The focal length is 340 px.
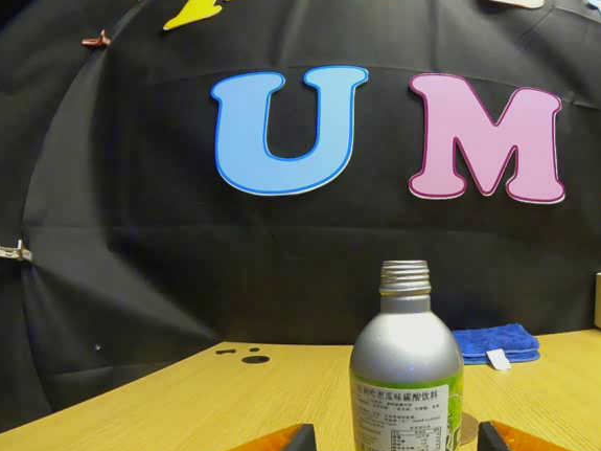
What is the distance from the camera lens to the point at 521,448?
0.259 feet

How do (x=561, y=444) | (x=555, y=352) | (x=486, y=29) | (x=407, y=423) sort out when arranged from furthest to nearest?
(x=486, y=29), (x=555, y=352), (x=561, y=444), (x=407, y=423)

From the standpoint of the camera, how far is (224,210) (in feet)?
2.034

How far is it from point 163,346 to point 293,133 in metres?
0.533

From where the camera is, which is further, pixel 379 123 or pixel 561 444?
pixel 379 123

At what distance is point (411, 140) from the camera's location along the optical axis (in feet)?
1.833

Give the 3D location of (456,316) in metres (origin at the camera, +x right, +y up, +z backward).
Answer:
(0.289, -0.193, -0.554)

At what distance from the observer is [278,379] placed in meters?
0.444

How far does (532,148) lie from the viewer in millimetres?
512

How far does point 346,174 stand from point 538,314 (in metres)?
0.501

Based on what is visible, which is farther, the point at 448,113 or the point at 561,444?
the point at 448,113

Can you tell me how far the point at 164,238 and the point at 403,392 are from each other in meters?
0.610

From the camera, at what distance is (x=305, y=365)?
498 mm

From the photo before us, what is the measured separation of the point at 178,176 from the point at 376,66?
0.444 meters

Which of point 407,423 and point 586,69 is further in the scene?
point 586,69

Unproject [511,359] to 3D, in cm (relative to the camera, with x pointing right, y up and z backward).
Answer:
(32.4, -23.7, -40.6)

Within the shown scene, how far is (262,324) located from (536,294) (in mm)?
558

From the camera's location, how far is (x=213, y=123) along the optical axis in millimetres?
619

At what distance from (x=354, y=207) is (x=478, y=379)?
37.7cm

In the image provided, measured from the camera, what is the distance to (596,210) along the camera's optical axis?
496 millimetres

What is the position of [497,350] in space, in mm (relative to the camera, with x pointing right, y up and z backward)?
(309, -225, -431)

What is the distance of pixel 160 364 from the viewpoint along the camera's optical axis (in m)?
0.606

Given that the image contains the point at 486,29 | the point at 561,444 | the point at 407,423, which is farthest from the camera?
the point at 486,29
